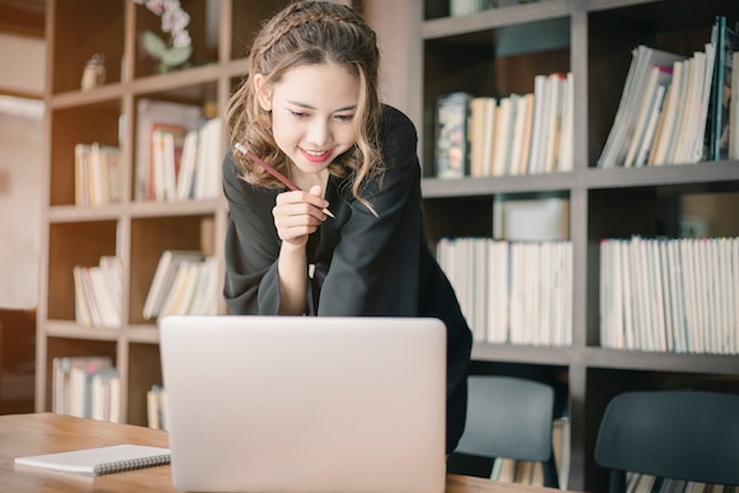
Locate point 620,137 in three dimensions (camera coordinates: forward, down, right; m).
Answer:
(2.51, -0.28, 0.64)

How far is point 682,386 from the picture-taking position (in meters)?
2.66

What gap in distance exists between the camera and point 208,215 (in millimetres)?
3783

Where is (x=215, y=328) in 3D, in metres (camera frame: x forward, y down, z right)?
(1.14, 0.10, -0.18)

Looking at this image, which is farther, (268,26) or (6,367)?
(6,367)

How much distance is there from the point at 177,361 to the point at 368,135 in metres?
0.61

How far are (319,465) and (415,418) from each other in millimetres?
129

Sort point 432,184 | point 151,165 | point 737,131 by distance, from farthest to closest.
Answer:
point 151,165 > point 432,184 > point 737,131

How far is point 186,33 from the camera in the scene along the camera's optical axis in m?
3.67

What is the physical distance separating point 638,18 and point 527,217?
2.17 ft

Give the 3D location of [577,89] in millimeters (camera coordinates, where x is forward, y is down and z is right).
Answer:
(2532, -406, 537)

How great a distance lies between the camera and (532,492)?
47.6 inches

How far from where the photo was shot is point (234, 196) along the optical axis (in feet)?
5.70

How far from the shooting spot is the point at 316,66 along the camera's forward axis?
161 centimetres

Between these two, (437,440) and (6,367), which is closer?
(437,440)

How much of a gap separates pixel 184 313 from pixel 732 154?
2.06m

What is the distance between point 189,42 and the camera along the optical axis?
3664 mm

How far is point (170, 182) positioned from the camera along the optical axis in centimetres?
363

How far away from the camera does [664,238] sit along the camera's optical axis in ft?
8.14

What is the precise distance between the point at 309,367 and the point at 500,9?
1827mm

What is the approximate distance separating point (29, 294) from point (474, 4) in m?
3.40

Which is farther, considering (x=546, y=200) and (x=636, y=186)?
(x=546, y=200)

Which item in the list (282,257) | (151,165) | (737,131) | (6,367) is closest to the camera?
(282,257)
